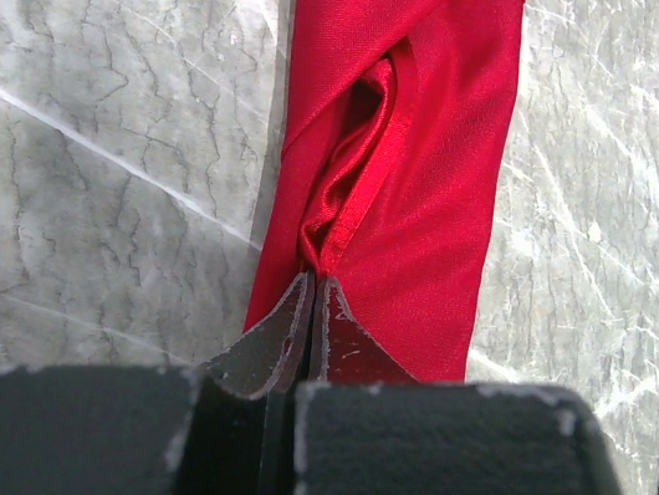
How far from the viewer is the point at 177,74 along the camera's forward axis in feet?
0.445

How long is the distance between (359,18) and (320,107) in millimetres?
29

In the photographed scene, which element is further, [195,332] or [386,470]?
[195,332]

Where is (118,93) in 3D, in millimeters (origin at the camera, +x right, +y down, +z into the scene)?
(-56, -41, 129)

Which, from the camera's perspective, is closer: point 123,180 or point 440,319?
point 123,180

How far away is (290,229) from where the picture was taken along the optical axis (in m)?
0.145

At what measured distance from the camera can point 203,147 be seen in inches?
5.51

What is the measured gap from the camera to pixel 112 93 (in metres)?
0.128

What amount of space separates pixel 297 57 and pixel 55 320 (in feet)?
0.324

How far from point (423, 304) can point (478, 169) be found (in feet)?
0.162

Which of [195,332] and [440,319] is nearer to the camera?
[195,332]

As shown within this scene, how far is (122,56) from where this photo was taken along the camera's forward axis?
0.423 ft

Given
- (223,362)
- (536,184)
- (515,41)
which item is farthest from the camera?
(536,184)

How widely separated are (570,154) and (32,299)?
21.1 cm

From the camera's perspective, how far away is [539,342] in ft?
0.689

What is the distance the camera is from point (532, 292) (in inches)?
8.13

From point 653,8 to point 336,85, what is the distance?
20.7cm

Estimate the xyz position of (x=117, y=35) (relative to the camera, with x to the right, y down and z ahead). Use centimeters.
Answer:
(-5.7, -5.7, 12.8)

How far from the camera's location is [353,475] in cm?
3.0

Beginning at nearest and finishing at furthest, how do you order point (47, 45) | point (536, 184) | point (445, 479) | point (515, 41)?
point (445, 479) → point (47, 45) → point (515, 41) → point (536, 184)

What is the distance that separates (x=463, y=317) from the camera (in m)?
0.170

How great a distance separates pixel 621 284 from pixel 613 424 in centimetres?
6.9

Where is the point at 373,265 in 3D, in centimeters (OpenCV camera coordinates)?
(1.4, 0.6, 15.5)
